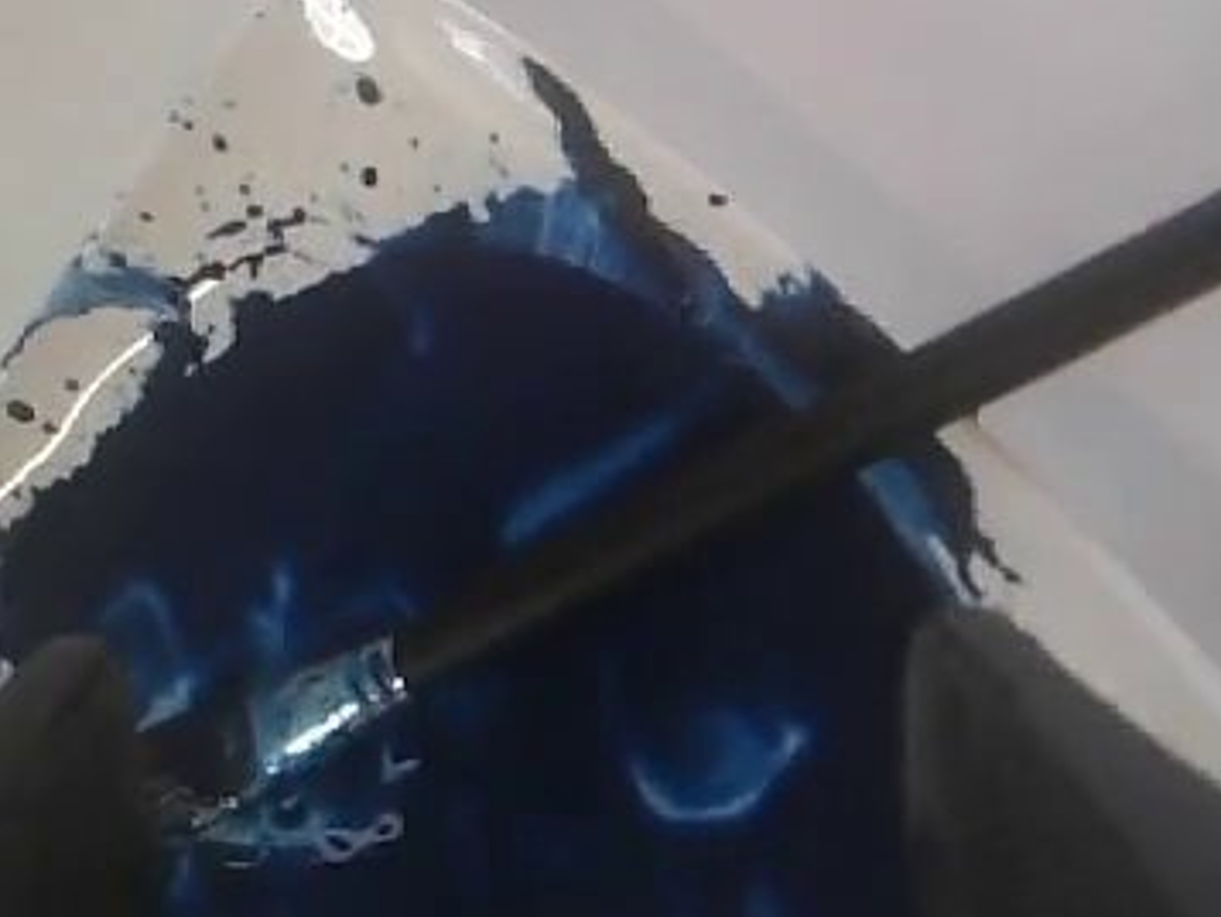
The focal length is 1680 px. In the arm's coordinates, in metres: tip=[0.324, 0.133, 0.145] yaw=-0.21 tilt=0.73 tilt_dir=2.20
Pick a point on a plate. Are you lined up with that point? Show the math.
Plate: pixel (66, 415)
Where the gripper would land, going straight down: (1033, 640)
Error right in the picture ≈ -0.184 m
Error up in the picture ≈ 0.032 m
Picture right, in the arm's axes = (cos(yaw), sin(yaw)) = (cos(-0.21), sin(-0.21)) = (0.978, -0.208)
Picture up, in the arm's axes = (-sin(yaw), cos(yaw)) = (0.208, 0.978)
Move = error right * picture right + error up * picture up = -0.184 * (0.978, -0.208) + 0.032 * (0.208, 0.978) = (-0.173, 0.070) m
New position = tip + move = (0.324, 0.133) + (-0.173, 0.070) = (0.151, 0.203) m
Length of the move = sqrt((-0.173)^2 + 0.070^2) = 0.187 m
Lined up (within 0.02 m)? 0.187 >= 0.02, so no
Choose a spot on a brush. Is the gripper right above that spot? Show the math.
Brush: pixel (1003, 343)
Where the gripper would land, going straight down: (1033, 640)
Error right in the picture ≈ -0.003 m
Error up in the picture ≈ 0.041 m
Picture right, in the arm's axes = (cos(yaw), sin(yaw)) = (cos(-0.21), sin(-0.21)) = (0.978, -0.208)
Picture up, in the arm's axes = (-sin(yaw), cos(yaw)) = (0.208, 0.978)
Move = error right * picture right + error up * picture up = -0.003 * (0.978, -0.208) + 0.041 * (0.208, 0.978) = (0.006, 0.041) m
New position = tip + move = (0.324, 0.133) + (0.006, 0.041) = (0.330, 0.174) m
Length of the move = sqrt(0.006^2 + 0.041^2) = 0.041 m
Lined up (within 0.02 m)? 0.041 >= 0.02, so no
